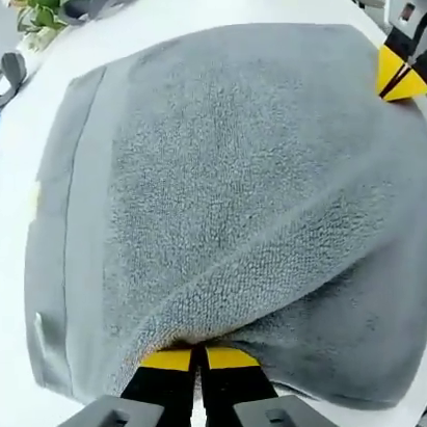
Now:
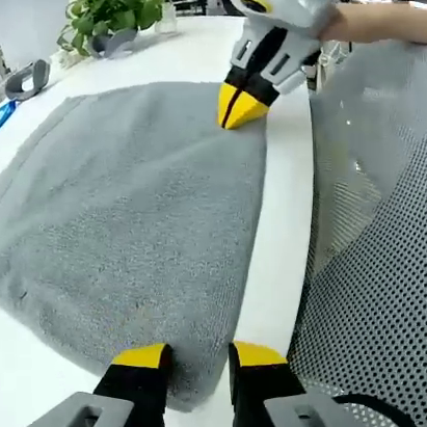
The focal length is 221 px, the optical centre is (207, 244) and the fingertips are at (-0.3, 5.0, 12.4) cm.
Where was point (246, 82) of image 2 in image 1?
[413, 58]
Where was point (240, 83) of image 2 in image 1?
[406, 55]
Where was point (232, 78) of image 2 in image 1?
[394, 44]
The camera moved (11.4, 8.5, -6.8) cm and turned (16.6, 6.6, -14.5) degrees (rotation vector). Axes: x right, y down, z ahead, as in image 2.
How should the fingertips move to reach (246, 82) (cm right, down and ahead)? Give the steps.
In image 1: (413, 58)
Lens distortion: too large to triangulate
Depth: about 16.7 cm
Right of the camera: about 3.7 cm
Down from the camera: about -15.5 cm
Offset = (right, down, depth) - fingertips = (3.7, -15.5, 16.7) - (-0.3, 5.0, 12.4) = (4.0, -20.5, 4.3) cm
If I closed now, would that point be between the fingertips? no
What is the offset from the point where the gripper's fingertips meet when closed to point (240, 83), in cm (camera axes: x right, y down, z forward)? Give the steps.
In image 1: (406, 55)
Lens distortion: too large to triangulate
Depth: about 16.9 cm
Right of the camera: about 3.1 cm
Down from the camera: about -15.5 cm
Offset = (right, down, depth) - fingertips = (3.1, -15.5, 16.9) - (-0.3, 5.0, 12.4) = (3.4, -20.5, 4.5) cm
If I closed now, would that point be between the fingertips? no
